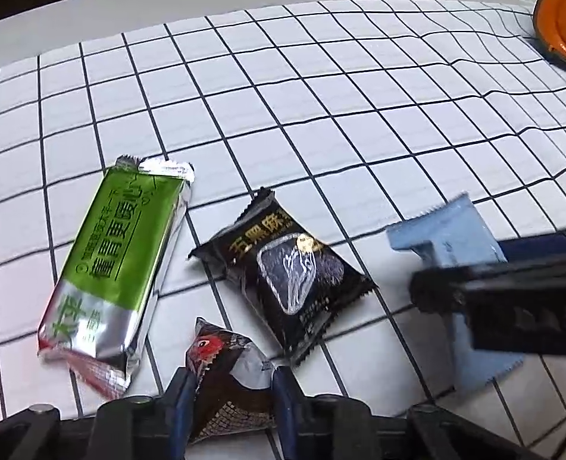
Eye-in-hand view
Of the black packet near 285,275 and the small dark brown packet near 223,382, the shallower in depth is the small dark brown packet.
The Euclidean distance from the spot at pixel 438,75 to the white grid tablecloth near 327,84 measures 11 cm.
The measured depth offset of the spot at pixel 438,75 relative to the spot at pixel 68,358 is 18 cm.
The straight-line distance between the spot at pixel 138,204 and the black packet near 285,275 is 8 cm.
